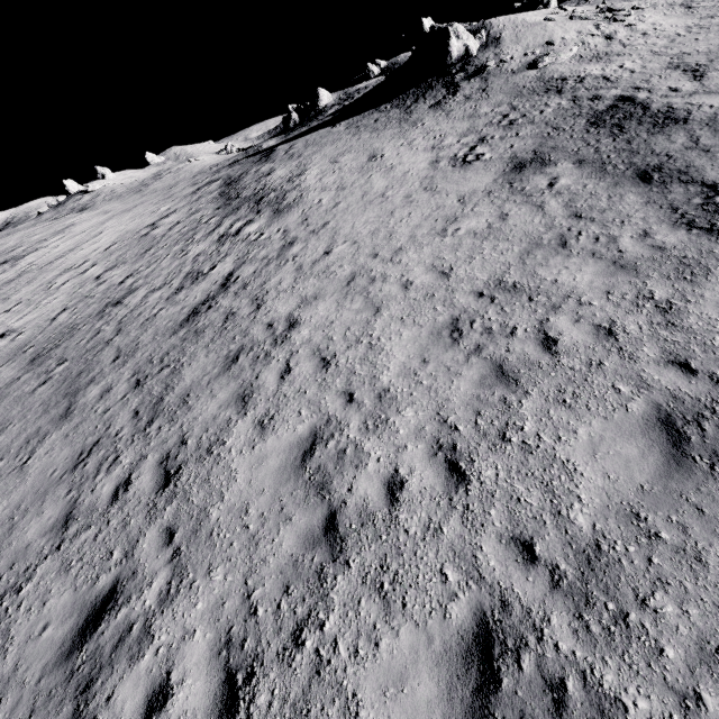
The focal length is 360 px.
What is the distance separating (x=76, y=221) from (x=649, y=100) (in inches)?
1676

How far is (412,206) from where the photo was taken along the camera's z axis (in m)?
13.6

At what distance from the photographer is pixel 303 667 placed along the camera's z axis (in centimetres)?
442

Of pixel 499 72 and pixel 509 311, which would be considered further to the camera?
pixel 499 72

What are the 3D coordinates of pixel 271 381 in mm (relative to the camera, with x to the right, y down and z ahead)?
(-2127, 528, 8672)

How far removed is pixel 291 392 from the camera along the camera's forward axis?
323 inches

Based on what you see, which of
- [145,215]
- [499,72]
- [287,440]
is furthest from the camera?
[145,215]

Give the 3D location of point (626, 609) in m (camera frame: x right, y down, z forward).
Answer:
(2.95, 2.76, 3.97)

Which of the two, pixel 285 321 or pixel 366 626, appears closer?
pixel 366 626

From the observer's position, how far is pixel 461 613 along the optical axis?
4.38 metres

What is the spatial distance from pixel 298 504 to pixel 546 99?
73.4ft

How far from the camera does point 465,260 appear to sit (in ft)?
32.9

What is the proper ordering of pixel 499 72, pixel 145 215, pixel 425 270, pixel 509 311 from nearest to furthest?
pixel 509 311, pixel 425 270, pixel 499 72, pixel 145 215

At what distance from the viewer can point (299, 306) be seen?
10.8 meters

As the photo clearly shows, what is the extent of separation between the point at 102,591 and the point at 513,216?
1319 cm

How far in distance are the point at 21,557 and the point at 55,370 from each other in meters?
7.45

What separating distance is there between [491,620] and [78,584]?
6.72 m

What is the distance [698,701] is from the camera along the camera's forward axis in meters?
3.34

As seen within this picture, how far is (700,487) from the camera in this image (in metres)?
4.61

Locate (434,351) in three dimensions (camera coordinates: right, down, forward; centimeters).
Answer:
(163, -18, 786)

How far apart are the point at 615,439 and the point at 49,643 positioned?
920cm

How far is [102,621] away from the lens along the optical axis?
5.60 m

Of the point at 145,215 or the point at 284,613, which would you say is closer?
the point at 284,613
